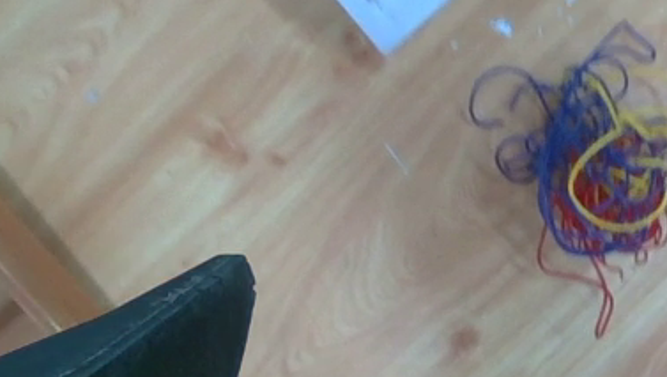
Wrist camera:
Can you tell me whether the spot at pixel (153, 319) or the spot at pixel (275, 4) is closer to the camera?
The spot at pixel (153, 319) is nearer.
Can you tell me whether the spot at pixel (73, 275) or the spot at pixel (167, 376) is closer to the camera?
The spot at pixel (167, 376) is nearer.
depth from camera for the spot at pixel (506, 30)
It's about 0.414 meters away.
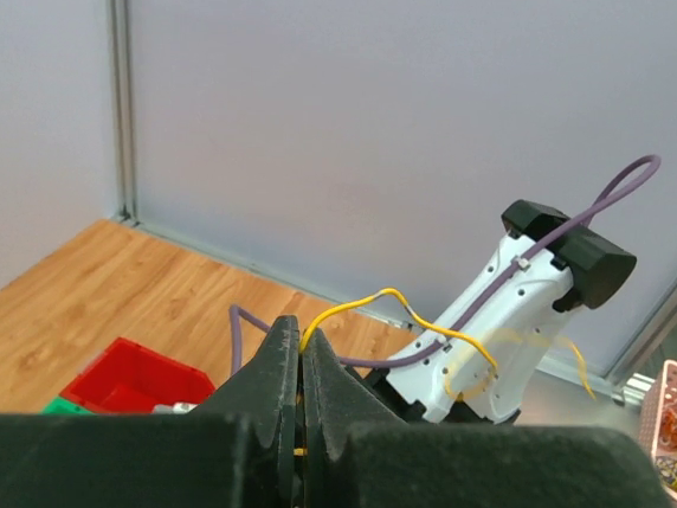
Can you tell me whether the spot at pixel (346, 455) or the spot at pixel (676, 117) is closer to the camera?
The spot at pixel (346, 455) is nearer.
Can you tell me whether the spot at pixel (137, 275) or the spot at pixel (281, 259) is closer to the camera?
The spot at pixel (137, 275) is nearer.
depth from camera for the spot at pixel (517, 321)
It's about 0.479 meters away.
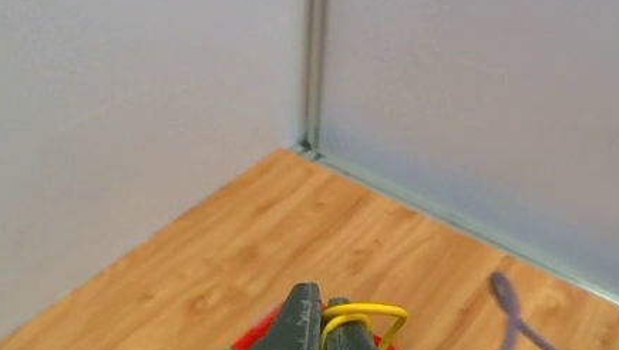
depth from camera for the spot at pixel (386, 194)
It's about 1.120 meters away.
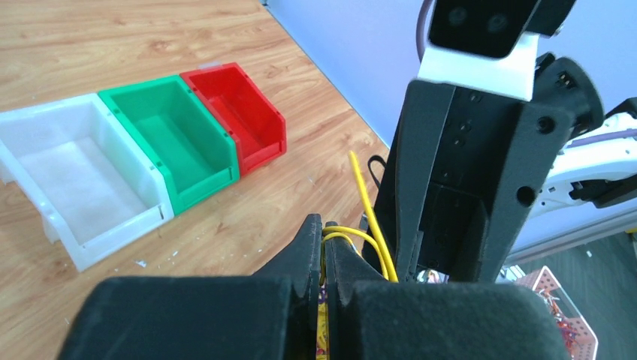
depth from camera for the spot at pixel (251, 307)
It's about 0.033 meters away.
